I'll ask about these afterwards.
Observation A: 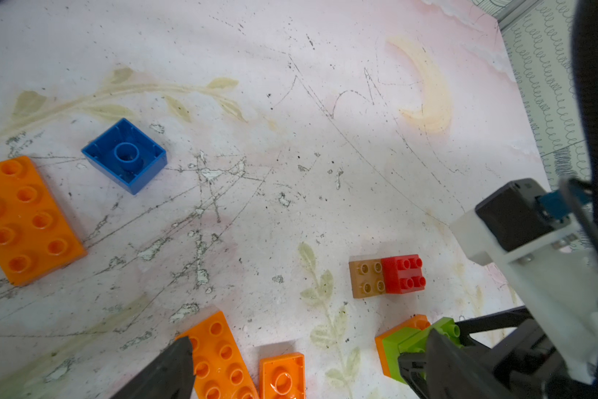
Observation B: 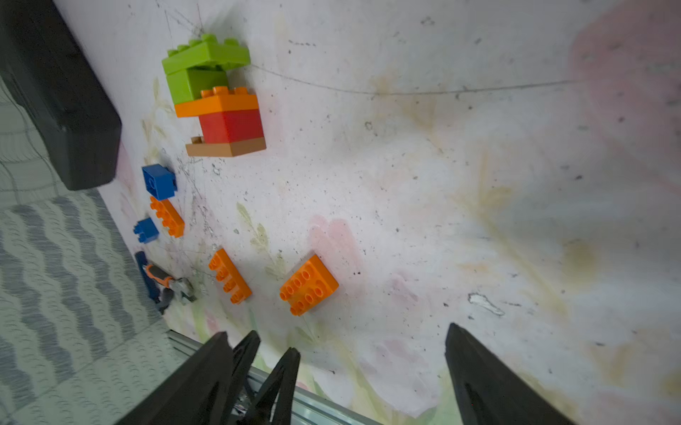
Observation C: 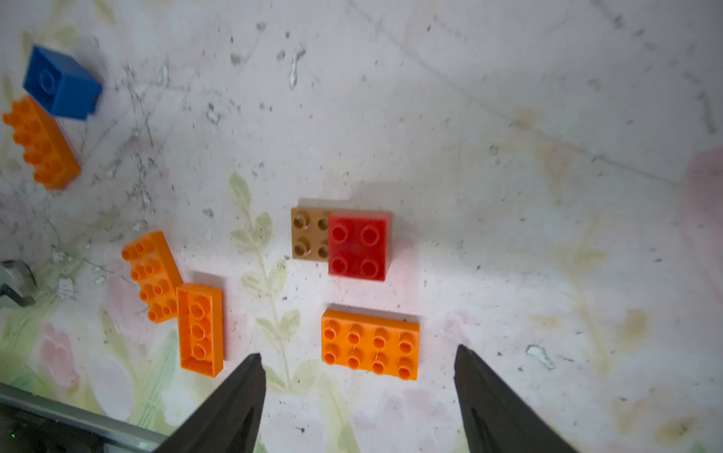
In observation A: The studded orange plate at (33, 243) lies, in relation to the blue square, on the left side of it in the image.
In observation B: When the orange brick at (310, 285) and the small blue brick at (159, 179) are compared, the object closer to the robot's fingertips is the orange brick.
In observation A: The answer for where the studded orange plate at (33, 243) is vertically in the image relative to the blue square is down.
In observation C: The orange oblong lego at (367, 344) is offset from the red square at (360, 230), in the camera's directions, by 0.5 cm to the right, 6.9 cm down and 3.1 cm forward.
